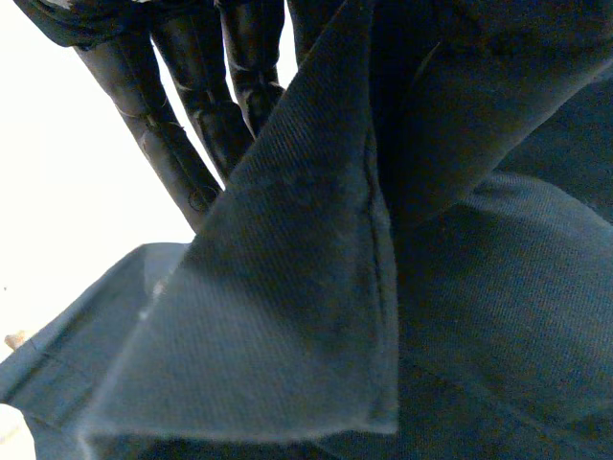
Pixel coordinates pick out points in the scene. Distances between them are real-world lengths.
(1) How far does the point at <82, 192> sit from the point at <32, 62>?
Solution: 191 mm.
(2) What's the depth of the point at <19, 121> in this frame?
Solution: 527 mm.
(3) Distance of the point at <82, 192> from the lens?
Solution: 582 mm.
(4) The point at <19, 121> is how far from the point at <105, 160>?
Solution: 118 mm.
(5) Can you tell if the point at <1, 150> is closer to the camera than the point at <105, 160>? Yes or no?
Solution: Yes.
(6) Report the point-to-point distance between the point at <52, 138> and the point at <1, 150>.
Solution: 64 mm.
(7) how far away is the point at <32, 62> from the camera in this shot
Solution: 532 mm.
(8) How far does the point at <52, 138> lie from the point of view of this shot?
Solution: 553 mm.
